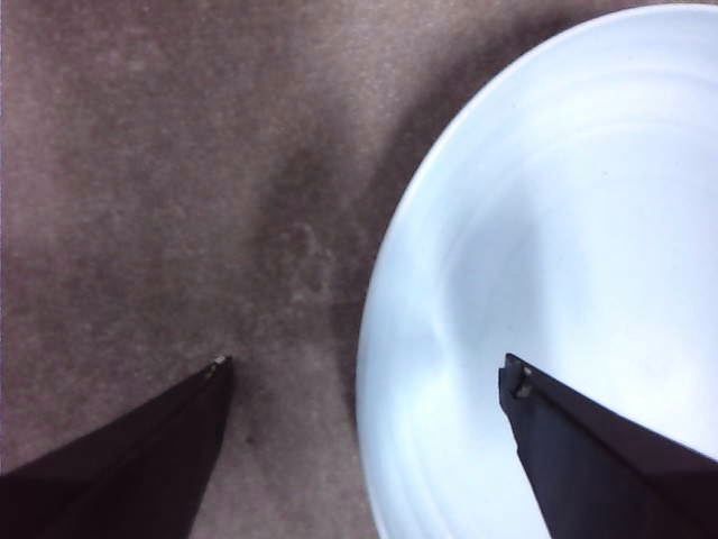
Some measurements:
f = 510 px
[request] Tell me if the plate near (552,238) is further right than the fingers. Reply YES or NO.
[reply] YES
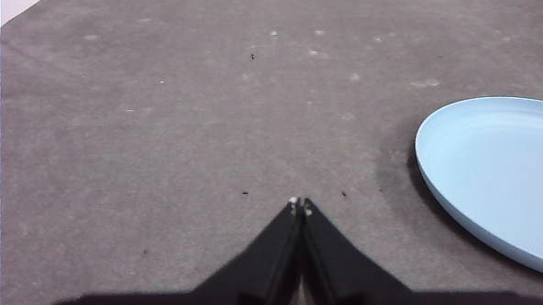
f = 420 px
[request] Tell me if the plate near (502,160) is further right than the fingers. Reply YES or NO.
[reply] YES
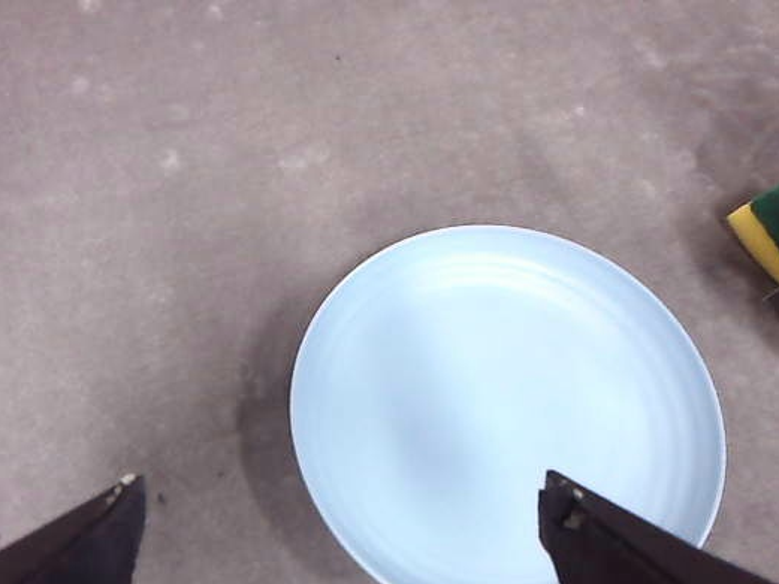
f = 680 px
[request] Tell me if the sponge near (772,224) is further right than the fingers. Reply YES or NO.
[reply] YES
